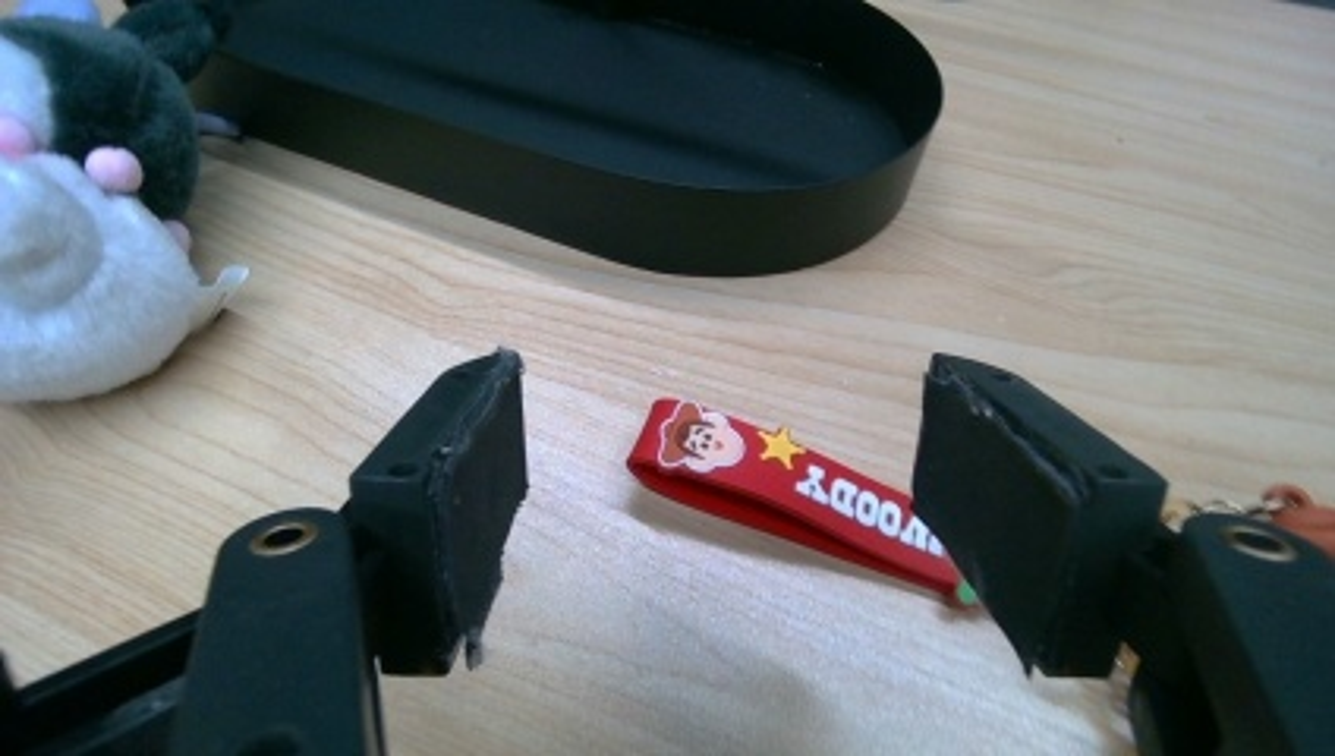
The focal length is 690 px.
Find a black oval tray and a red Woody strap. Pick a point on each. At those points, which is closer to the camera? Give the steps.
Black oval tray: at (687, 133), depth ≈ 24.2 cm
Red Woody strap: at (728, 467), depth ≈ 13.8 cm
Comparison: 13.8 < 24.2
Closer: red Woody strap
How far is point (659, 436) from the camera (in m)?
0.141
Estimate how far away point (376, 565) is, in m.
0.069
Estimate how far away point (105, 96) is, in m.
0.154
